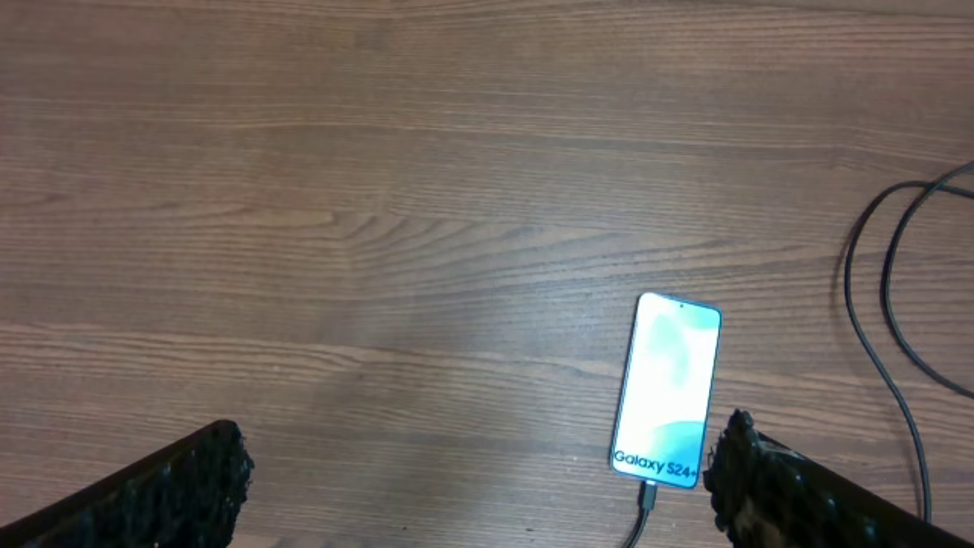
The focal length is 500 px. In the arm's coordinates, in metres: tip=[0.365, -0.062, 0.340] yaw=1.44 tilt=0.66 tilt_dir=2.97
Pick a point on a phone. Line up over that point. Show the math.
Phone: at (664, 401)
Going straight down, the gripper lands at: (472, 394)
Gap right in the image: about 0.167 m
Gap up in the image: about -0.004 m
Image right, in the arm's axes = (cos(yaw), sin(yaw)) = (cos(1.44), sin(1.44)) = (0.130, 0.991)
Image up, in the arm's axes = (-sin(yaw), cos(yaw)) = (-0.991, 0.130)
Move = gap right * image right + gap up * image up = 0.167 * (0.130, 0.991) + (-0.004) * (-0.991, 0.130) = (0.026, 0.165) m
Goal = tip + move = (0.365, -0.062) + (0.026, 0.165) = (0.391, 0.103) m
Length of the move = sqrt(0.026^2 + 0.165^2) = 0.167 m
Lined up already (within 0.02 m)? 0.167 >= 0.02, so no
